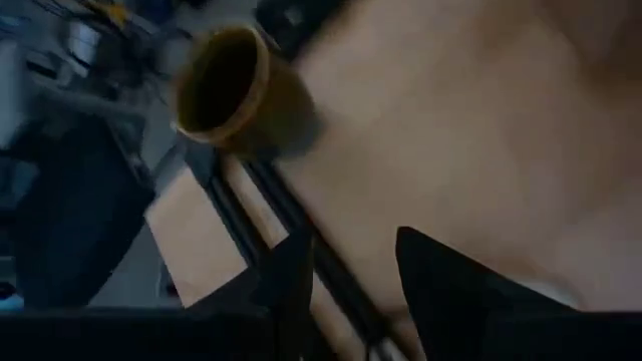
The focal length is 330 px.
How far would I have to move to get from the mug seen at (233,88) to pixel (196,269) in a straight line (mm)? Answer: I get 208 mm.
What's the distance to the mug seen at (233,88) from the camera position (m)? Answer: Roughly 0.304 m from the viewpoint.
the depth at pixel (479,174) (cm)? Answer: About 25.4 cm.
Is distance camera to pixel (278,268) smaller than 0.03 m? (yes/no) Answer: no
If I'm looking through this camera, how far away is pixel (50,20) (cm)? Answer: That's 180.2 cm.
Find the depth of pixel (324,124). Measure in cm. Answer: 33.1 cm, roughly.
